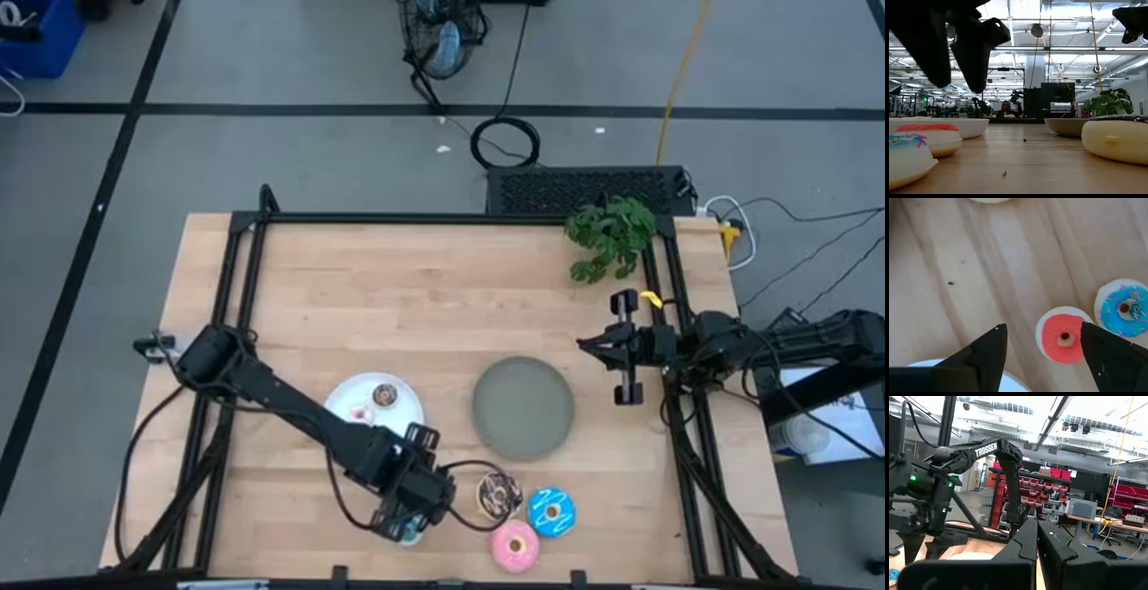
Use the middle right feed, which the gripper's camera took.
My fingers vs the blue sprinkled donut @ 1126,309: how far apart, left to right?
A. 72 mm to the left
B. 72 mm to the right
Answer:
B
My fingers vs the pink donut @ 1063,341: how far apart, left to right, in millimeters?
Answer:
20 mm to the right
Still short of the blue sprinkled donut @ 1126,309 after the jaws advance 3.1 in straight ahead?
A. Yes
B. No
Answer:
B
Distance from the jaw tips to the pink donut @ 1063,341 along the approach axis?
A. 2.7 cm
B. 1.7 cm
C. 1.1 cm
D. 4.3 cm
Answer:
A
